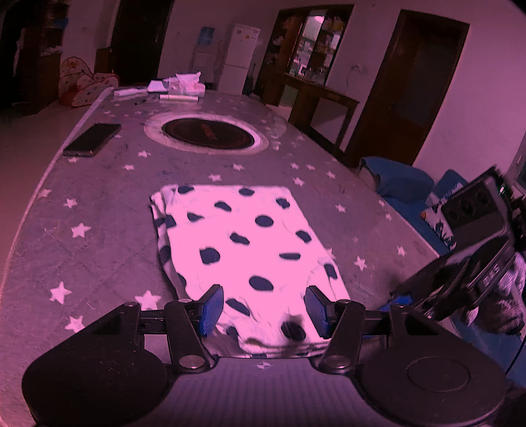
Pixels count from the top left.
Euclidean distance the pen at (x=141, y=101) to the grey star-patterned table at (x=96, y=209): 59.6 cm
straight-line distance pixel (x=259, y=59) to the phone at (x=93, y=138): 491.1 cm
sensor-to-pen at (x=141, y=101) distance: 70.1 cm
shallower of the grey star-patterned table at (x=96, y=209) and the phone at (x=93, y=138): the grey star-patterned table
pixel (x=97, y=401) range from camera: 3.2 cm
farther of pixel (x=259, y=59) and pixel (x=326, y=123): pixel (x=259, y=59)
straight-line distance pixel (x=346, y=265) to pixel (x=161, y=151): 38.5 cm
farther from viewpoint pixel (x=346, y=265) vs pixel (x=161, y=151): pixel (x=161, y=151)
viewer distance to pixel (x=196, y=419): 3.5 cm
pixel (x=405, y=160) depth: 213.0 cm
